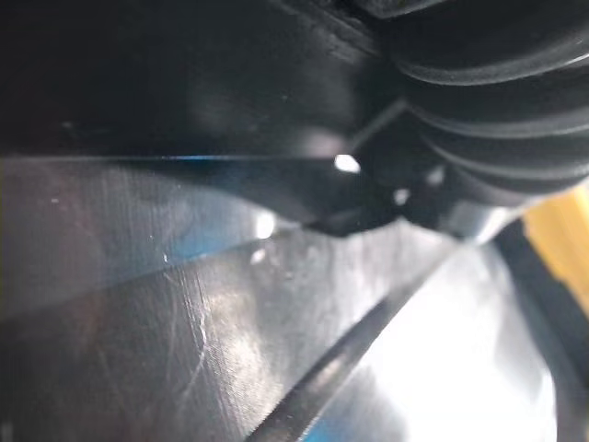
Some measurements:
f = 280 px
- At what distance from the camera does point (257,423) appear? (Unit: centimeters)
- 6.7 centimeters
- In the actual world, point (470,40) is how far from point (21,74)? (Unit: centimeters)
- 7.3 centimeters
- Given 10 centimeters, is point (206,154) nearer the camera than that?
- yes
